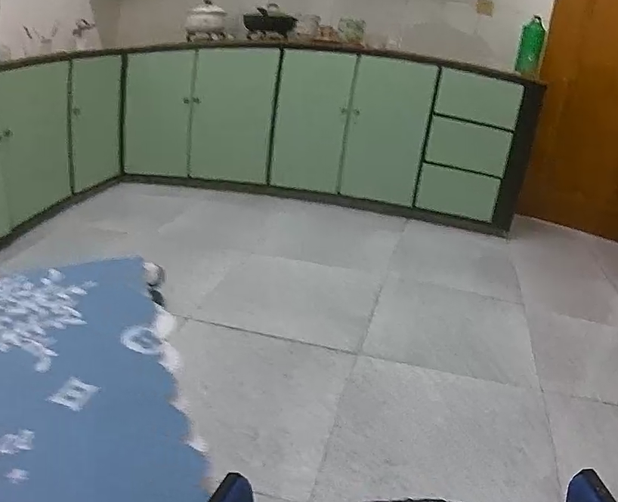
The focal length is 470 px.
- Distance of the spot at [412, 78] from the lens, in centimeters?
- About 192.8 centimeters.
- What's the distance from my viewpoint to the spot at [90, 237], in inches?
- About 71.3 inches.
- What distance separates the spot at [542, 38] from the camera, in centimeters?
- Around 191.2 centimeters.
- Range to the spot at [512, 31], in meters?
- Looks like 2.146 meters.
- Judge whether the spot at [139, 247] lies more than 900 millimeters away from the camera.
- Yep.
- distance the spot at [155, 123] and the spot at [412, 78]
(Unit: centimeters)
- My estimate is 135.2 centimeters.
